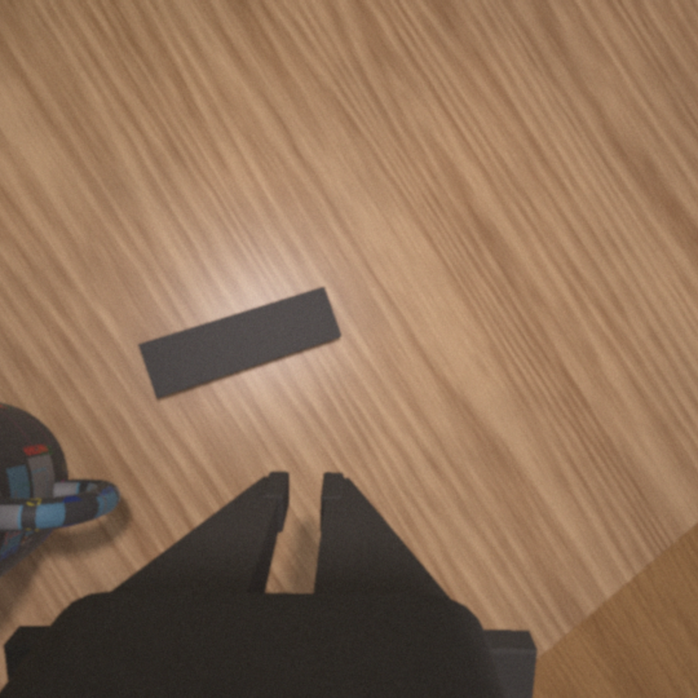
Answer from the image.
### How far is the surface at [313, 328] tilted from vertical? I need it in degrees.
90

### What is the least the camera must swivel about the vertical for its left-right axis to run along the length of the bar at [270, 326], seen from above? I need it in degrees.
20

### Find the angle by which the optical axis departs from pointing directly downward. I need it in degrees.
12

